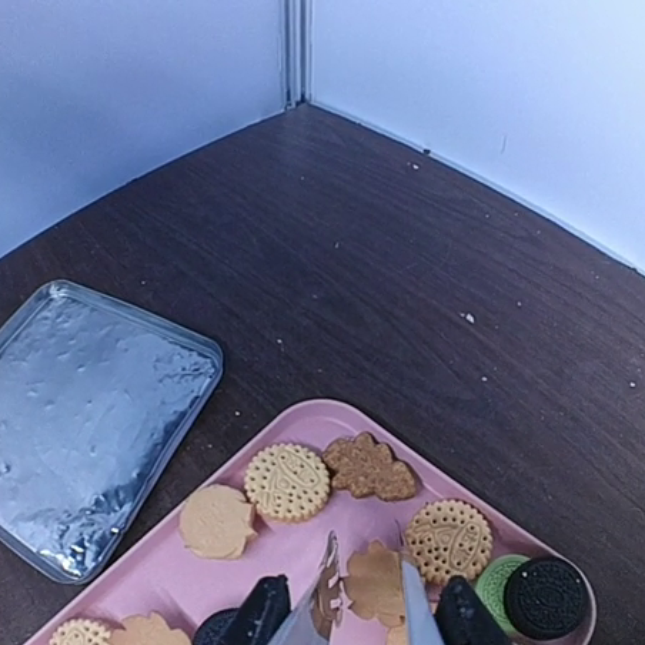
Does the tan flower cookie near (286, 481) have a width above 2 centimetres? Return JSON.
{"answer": true}
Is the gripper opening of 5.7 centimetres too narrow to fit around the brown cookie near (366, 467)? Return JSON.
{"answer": false}
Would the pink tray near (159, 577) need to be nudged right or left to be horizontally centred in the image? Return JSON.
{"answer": "right"}
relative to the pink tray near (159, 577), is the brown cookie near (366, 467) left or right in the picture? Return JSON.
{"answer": "right"}
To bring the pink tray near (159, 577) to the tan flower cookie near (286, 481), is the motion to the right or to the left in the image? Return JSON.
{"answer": "right"}
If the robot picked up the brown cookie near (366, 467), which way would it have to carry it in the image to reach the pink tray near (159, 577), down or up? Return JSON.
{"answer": "down"}
